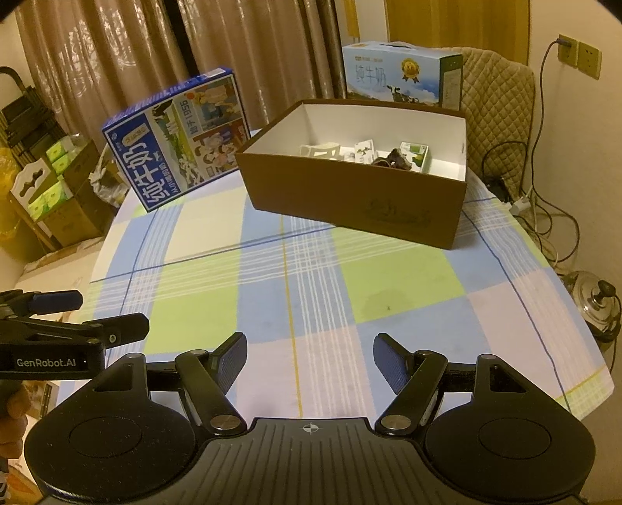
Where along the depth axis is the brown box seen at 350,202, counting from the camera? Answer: 405 millimeters
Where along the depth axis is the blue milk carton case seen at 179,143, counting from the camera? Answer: 510 millimeters
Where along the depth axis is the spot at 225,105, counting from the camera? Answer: 500 millimeters
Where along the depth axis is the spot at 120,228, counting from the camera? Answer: 565 millimeters
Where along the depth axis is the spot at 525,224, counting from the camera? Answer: 789 millimeters
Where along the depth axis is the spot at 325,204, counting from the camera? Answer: 431 millimeters
